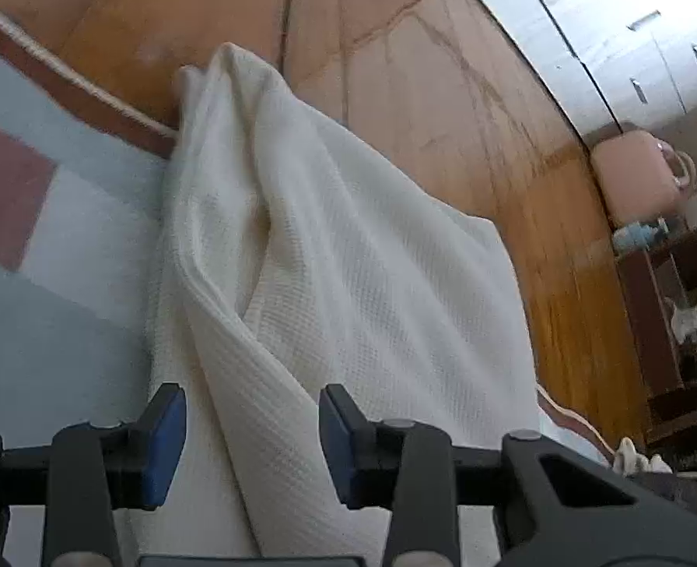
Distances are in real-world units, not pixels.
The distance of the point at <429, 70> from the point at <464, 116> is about 79 mm.
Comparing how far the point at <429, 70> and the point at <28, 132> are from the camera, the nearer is the point at <28, 132>.
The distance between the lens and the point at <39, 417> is 182 mm.
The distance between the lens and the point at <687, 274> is 1387 mm.
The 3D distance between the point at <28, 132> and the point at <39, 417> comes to 125 mm.
